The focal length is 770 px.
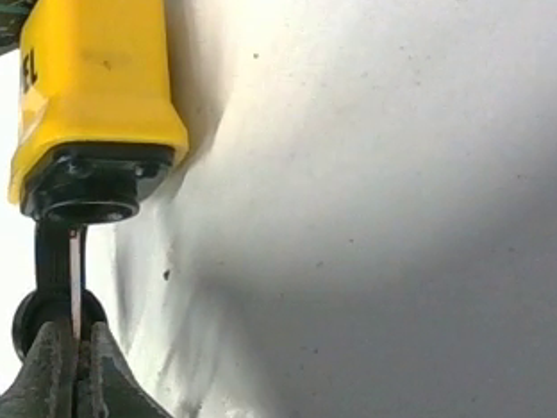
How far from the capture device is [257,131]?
0.131 metres

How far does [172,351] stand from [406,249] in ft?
0.233

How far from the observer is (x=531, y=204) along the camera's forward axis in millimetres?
90

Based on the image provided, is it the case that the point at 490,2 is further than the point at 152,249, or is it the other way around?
the point at 152,249

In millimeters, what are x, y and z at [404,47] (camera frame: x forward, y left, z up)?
(105, -15, 20)

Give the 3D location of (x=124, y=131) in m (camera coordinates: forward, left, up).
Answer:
(0.135, 0.027, 0.014)

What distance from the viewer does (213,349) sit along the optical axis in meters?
0.147

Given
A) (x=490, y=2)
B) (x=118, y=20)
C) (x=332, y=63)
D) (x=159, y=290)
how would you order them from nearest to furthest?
(x=490, y=2)
(x=332, y=63)
(x=118, y=20)
(x=159, y=290)

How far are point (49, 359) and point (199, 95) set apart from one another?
6.0 centimetres

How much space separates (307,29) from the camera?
120mm

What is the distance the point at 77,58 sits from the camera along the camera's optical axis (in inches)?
5.33

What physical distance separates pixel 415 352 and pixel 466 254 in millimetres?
15

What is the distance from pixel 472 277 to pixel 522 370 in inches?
0.46

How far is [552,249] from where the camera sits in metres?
0.089

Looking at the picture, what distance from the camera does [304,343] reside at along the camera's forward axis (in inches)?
4.85

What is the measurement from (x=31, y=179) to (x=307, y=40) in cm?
5.6

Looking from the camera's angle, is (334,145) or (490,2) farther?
(334,145)

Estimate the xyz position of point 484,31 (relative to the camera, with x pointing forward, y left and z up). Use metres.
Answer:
(0.095, -0.022, 0.020)

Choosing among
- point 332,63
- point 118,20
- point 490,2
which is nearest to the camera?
point 490,2

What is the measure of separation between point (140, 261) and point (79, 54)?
0.054 m

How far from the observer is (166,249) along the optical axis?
161mm

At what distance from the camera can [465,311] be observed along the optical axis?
9.8cm
